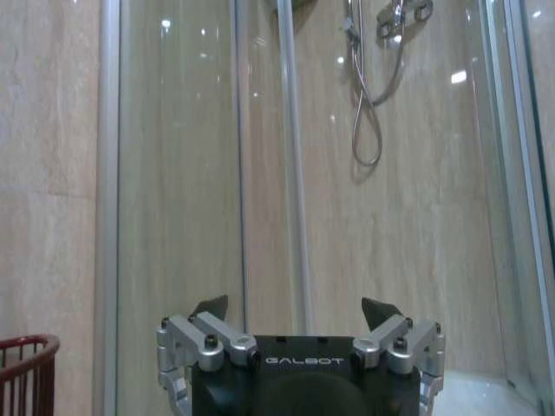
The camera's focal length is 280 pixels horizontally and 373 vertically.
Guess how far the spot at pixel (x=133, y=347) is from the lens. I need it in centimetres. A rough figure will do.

approximately 61 cm

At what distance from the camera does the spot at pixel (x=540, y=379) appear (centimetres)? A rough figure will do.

approximately 63 cm

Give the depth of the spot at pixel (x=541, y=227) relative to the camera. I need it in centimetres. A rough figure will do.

approximately 59 cm

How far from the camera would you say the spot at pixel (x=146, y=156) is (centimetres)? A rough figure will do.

approximately 66 cm

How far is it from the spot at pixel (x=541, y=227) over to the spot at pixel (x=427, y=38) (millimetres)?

approximately 738 mm

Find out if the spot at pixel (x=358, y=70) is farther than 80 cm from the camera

yes

